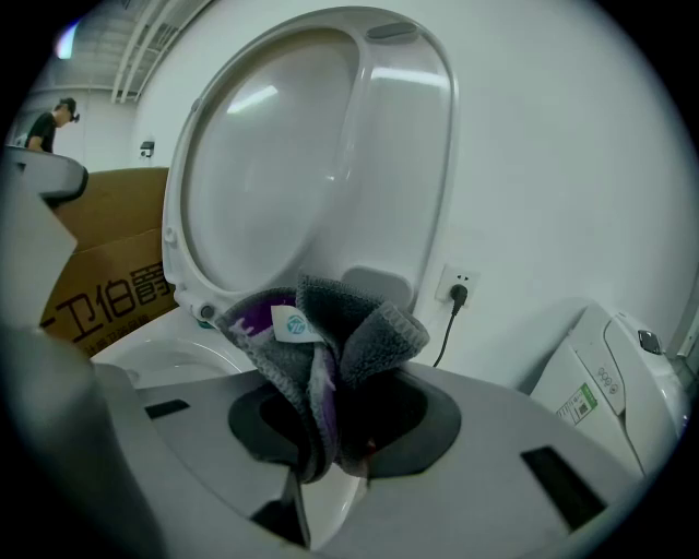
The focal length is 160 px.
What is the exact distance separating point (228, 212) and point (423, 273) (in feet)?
0.61

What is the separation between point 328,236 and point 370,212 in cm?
2.8

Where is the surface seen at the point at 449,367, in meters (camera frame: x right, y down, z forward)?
(0.245, 0.225, 0.340)

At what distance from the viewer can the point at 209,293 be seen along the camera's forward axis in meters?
0.18

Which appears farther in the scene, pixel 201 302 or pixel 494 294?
pixel 494 294

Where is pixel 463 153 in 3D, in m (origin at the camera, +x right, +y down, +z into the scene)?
(0.207, -0.225, 0.222)

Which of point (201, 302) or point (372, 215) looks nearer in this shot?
point (372, 215)

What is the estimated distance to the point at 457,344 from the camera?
32.0 cm

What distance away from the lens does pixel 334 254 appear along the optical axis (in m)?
0.09

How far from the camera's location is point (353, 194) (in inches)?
3.25

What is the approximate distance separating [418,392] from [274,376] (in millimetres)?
65

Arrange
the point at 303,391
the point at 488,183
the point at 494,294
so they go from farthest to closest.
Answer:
the point at 494,294, the point at 488,183, the point at 303,391

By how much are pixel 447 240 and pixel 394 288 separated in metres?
0.26

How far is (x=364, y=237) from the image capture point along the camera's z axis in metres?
0.09

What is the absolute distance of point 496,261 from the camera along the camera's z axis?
0.836 feet

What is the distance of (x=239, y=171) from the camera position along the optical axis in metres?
0.13

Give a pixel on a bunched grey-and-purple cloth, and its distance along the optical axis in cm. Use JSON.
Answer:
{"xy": [321, 340], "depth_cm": 8.2}

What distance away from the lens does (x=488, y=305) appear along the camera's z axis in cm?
27.9
